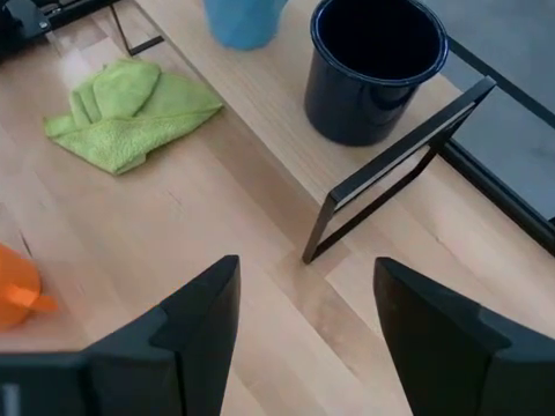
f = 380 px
1. Please tell me the depth of the spot at 361,377 as seen from the camera. Give it in meters.
about 0.39 meters
2. Please tell me the depth of the spot at 278,45 as seen from the camera. Give it in meters.
about 0.38 meters
3. Please tell me the depth of the spot at 319,400 as seen from the camera. Give it in meters.
about 0.38 meters
4. Please tell me the depth of the spot at 419,246 as seen from the camera. Give it in meters.
about 0.46 meters
5. Please tell me the depth of the spot at 404,173 as seen from the camera. Give it in meters.
about 0.50 meters
